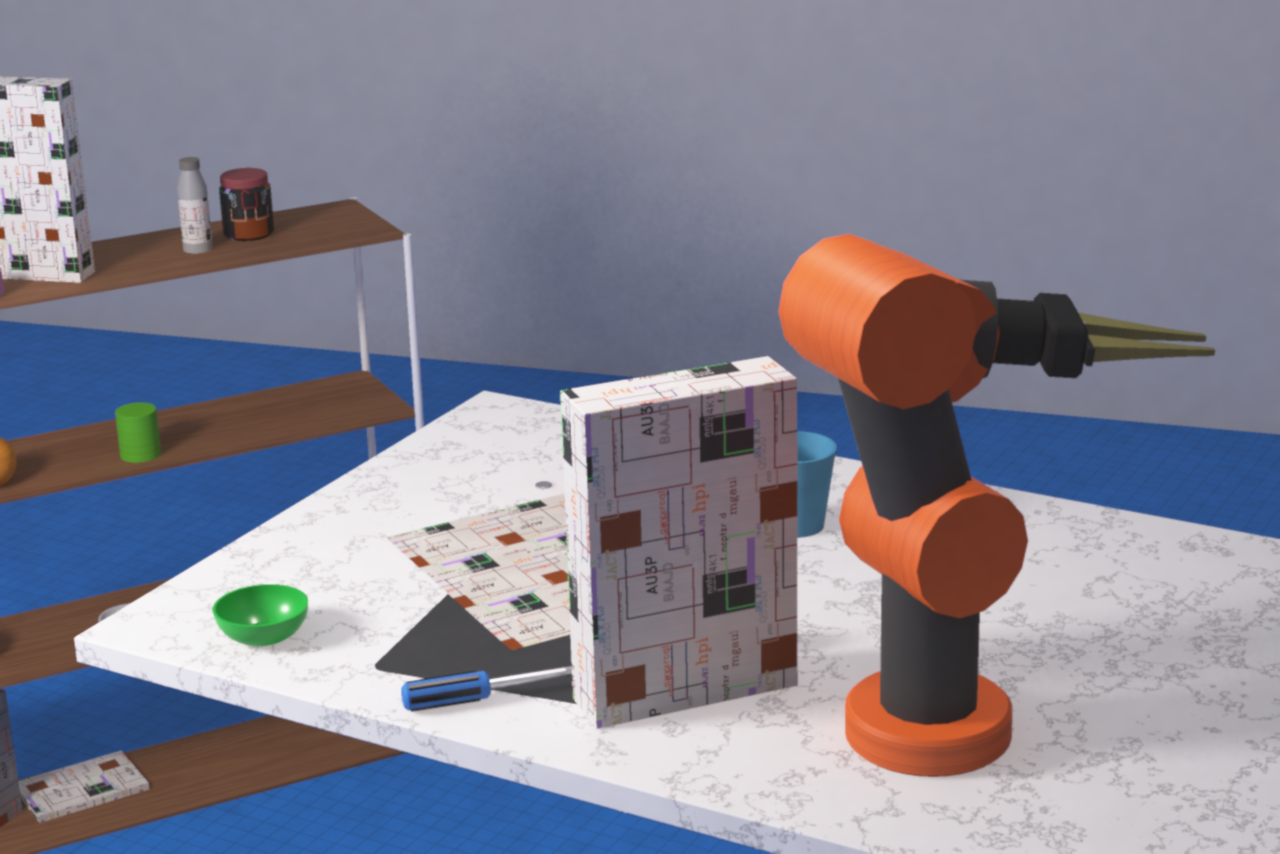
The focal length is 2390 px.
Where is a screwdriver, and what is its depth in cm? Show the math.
Pixel: (465, 687)
Endpoints: (401, 697), (571, 671)
Apparent span = sqrt((571 - 401)^2 + (697 - 671)^2) = 172 px
Physical span ≈ 15.6 cm
Depth = focal length * physical span / apparent span = 2390 * 15.6 / 172 = 216.8 cm
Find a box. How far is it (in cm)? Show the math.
Pixel: (681, 538)
Endpoints: (677, 371), (692, 707)
Apparent span = sqrt((692 - 677)^2 + (707 - 371)^2) = 336 px
Physical span ≈ 30.5 cm
Depth = focal length * physical span / apparent span = 2390 * 30.5 / 336 = 216.9 cm
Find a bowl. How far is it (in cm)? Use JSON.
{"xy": [261, 613], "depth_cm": 230.1}
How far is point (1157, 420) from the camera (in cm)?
516.1
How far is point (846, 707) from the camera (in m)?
2.054
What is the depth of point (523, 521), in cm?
250.3
